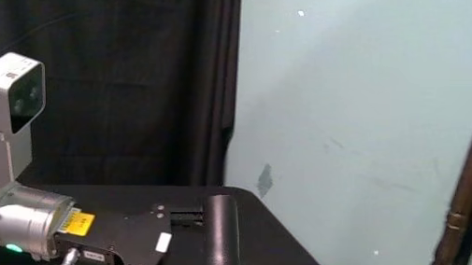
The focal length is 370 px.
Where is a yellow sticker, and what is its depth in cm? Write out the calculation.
Location: (78, 224)
Endpoints: (73, 234), (83, 213)
Size in pixels = sqrt((83 - 73)**2 + (234 - 213)**2) = 23 px
True size ~ 2.2 cm
Distance = focal length * true size / size in pixels = 370 * 2.2 / 23 = 35.4 cm
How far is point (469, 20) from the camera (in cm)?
34.8
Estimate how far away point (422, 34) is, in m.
0.40
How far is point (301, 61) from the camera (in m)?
0.65
